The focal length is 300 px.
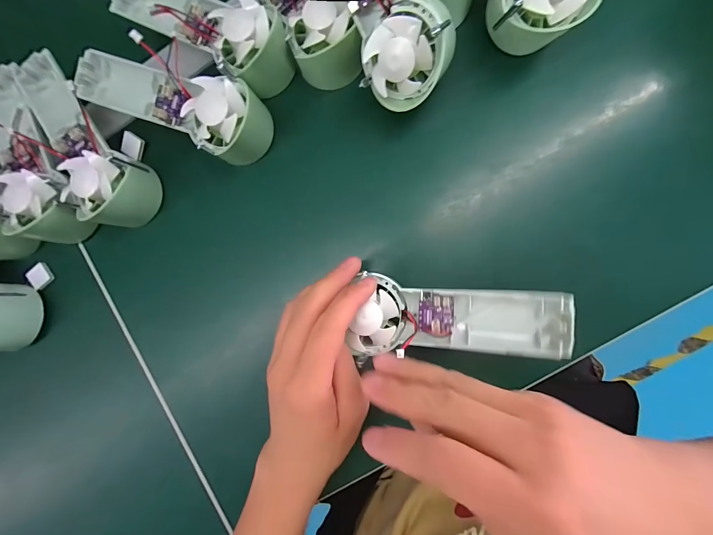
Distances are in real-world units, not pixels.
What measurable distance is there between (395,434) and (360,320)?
7.9 centimetres

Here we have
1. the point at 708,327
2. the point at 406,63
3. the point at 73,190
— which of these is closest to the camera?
the point at 406,63

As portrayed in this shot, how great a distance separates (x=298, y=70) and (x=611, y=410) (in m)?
0.485

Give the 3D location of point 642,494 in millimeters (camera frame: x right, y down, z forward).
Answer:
(124, 99, 131)

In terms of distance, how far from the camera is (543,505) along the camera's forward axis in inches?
4.57

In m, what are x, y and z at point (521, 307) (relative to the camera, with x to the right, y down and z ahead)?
(0.123, 0.030, 0.226)

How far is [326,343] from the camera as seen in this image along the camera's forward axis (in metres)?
0.186

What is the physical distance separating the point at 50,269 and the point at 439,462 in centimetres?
38.4

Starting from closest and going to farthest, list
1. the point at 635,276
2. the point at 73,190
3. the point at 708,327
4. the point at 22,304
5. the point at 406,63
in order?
the point at 406,63
the point at 73,190
the point at 22,304
the point at 635,276
the point at 708,327

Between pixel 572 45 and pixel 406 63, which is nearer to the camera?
pixel 406 63

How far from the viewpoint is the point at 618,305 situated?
0.506 m

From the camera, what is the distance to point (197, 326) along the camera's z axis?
34.5 centimetres

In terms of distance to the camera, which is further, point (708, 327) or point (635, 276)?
point (708, 327)

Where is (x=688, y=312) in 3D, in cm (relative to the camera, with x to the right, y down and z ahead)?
(92.2, 12.7, 84.2)

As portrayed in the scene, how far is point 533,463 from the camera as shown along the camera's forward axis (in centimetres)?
12.3

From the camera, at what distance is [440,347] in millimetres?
221

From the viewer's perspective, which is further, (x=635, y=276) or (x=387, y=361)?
(x=635, y=276)

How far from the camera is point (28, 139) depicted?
25.4cm

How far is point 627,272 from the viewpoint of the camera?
0.487 m

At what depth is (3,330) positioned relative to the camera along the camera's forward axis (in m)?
0.264

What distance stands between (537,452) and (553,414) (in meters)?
0.025

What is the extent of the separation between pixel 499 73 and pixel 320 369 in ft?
0.994

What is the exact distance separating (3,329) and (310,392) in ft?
0.957
